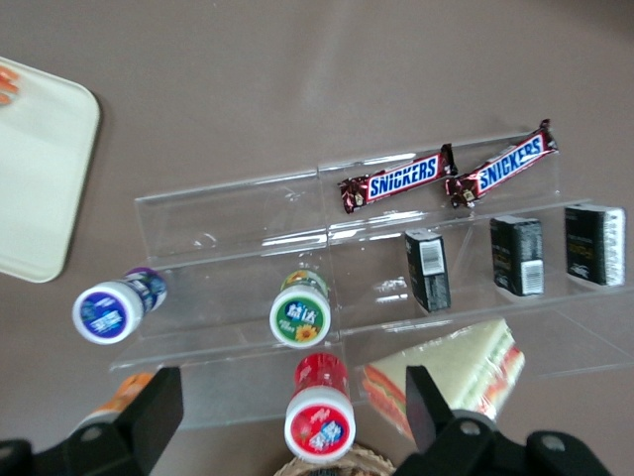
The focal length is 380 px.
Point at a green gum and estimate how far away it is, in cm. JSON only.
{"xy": [300, 316], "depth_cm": 34.3}
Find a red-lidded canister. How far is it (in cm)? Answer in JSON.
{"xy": [319, 421], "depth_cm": 29.2}
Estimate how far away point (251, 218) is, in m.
0.500
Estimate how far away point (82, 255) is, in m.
0.510
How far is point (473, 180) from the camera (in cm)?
44.5
